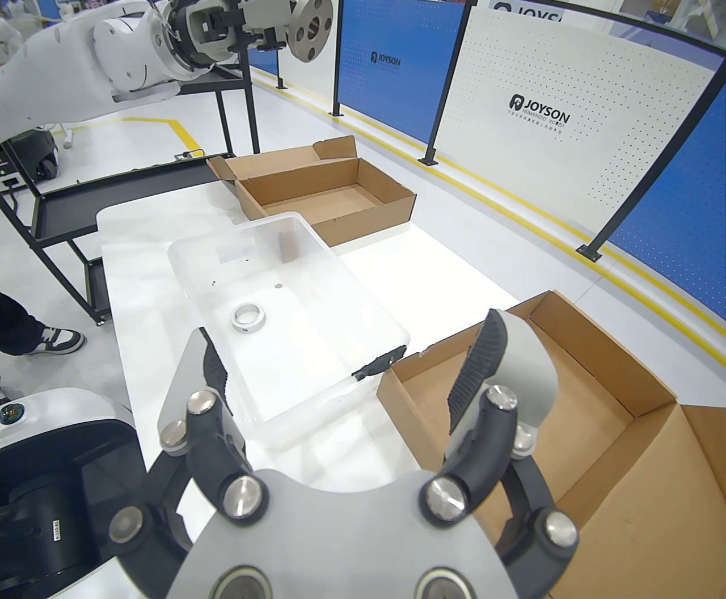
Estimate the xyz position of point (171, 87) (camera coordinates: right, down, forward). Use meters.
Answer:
(-0.244, -0.286, 0.338)

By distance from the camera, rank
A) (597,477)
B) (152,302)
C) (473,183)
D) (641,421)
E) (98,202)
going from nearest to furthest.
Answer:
(597,477), (641,421), (152,302), (98,202), (473,183)

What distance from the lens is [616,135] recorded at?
1376 mm

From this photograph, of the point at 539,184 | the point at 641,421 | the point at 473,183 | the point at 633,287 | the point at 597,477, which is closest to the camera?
the point at 597,477

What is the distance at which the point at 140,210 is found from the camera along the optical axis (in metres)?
0.590

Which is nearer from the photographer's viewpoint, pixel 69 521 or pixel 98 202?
pixel 69 521

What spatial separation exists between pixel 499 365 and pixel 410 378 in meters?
0.301

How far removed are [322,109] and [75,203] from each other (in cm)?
267.5

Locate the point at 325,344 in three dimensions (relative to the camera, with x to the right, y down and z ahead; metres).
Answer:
(-0.043, 0.065, 0.398)

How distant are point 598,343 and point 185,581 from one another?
19.79 inches

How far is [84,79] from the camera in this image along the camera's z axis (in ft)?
0.968

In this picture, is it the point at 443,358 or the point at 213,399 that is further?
the point at 443,358

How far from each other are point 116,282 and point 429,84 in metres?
2.421

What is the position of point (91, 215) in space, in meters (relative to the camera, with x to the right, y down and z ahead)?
(-1.037, -0.340, 1.019)

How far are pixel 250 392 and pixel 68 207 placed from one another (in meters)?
1.355

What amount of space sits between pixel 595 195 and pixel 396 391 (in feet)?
6.850

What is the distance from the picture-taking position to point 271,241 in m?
0.473

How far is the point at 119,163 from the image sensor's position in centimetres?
218.3

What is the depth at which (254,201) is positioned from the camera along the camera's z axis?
0.509 m

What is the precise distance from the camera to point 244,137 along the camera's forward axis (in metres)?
2.413

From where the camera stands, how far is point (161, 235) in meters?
0.535

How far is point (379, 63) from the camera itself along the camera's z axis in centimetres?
216.9

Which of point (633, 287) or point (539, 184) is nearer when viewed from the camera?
point (633, 287)
